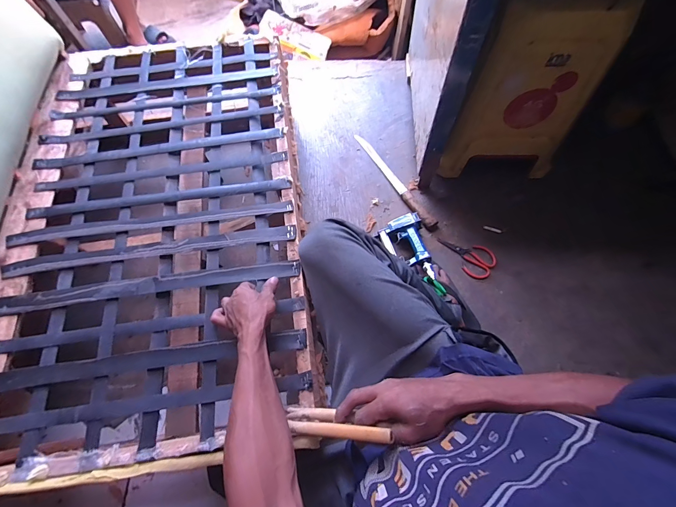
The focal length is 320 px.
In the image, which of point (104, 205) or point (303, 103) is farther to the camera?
point (303, 103)

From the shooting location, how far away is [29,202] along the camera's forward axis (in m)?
0.681

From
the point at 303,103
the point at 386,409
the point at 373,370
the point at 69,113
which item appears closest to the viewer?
the point at 386,409

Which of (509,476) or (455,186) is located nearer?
(509,476)

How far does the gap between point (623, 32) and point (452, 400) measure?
2.667 ft

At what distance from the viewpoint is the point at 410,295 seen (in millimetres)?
560

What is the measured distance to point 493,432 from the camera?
0.327 metres

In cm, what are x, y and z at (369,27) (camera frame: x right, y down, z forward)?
(12.8, -92.7, 130.8)

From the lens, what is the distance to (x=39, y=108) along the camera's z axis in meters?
0.779

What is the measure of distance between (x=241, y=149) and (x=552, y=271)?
0.922m

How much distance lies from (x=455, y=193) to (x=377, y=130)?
0.356 m

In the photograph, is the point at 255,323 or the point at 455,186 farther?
the point at 455,186

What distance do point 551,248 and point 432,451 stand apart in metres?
0.860

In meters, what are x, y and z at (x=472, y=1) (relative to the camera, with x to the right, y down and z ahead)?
(0.234, -0.439, 0.555)

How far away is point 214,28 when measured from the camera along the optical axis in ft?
4.864

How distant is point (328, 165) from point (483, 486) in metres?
0.967

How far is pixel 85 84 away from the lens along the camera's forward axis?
83.5 centimetres

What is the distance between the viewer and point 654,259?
3.615 feet

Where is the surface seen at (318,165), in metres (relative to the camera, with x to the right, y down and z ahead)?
(-0.066, -0.298, 1.081)

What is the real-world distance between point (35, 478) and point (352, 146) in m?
1.078

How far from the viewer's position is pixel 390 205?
1011mm

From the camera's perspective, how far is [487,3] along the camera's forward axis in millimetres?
559

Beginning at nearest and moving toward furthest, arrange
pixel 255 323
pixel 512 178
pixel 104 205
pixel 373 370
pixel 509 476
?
1. pixel 509 476
2. pixel 255 323
3. pixel 373 370
4. pixel 104 205
5. pixel 512 178
